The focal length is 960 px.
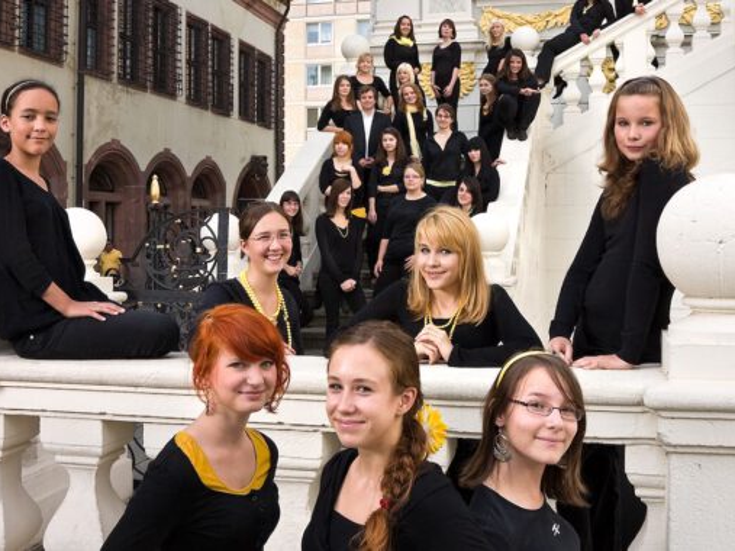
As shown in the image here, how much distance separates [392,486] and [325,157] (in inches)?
343

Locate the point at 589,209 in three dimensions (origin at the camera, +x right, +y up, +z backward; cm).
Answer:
(238, 71, -1030)

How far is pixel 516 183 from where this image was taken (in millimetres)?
8893

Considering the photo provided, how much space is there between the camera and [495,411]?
227 cm

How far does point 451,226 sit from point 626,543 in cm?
108

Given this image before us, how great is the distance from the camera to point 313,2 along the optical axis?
5745 cm

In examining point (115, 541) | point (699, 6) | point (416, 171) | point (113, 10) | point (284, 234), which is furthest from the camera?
point (113, 10)

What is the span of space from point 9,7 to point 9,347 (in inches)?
698

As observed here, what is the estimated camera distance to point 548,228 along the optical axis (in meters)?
10.7

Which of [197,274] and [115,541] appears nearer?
[115,541]

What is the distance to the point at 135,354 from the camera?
9.68ft

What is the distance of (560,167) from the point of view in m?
10.5

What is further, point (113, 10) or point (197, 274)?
point (113, 10)

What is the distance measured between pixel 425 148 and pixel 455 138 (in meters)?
0.30

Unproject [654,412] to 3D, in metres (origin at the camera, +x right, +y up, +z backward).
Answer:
(0.73, -0.35, -2.45)

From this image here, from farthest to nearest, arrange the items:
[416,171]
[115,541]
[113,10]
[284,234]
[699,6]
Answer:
[113,10]
[699,6]
[416,171]
[284,234]
[115,541]

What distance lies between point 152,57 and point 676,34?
1840 centimetres

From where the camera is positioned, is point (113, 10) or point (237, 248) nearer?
point (237, 248)

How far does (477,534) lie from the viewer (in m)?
1.96

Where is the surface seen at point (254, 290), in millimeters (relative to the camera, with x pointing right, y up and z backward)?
(-408, -55, -3463)

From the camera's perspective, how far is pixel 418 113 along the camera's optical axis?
9.89 metres

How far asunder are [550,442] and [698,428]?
1.52ft

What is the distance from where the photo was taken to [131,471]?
146 inches
